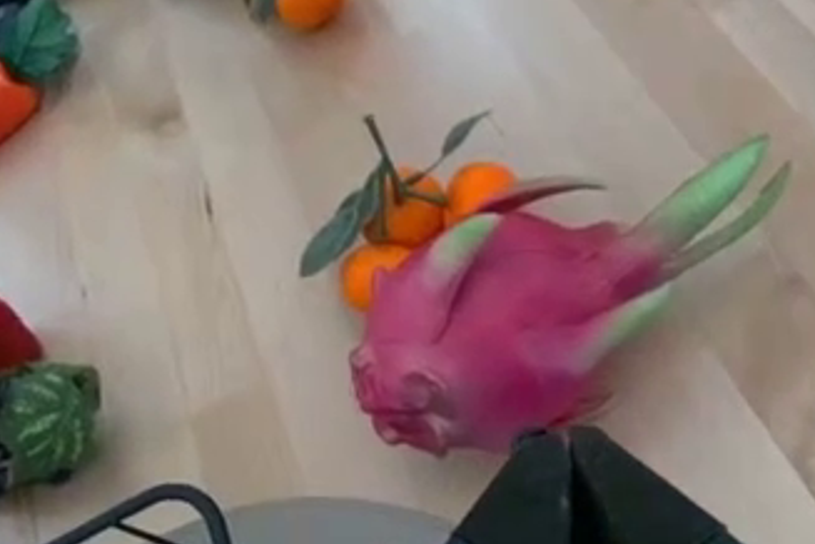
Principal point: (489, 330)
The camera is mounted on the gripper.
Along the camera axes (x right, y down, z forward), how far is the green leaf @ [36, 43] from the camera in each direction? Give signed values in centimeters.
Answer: (-30.1, -18.9, 53.1)
